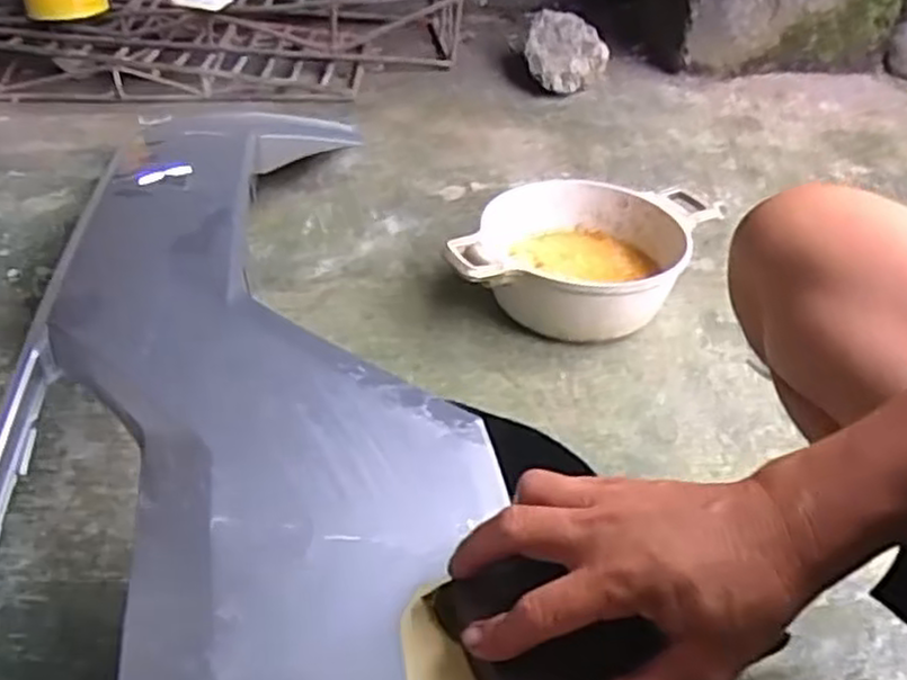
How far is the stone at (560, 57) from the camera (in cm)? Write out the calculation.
Edges: (522, 52), (610, 52)
Real size ≈ 17.5 cm
Size in the image = 610 − 522 = 88 px
Focal length ≈ 820 px
Distance = focal length × real size ÷ size in the image = 820 × 17.5 ÷ 88 = 163.1 cm
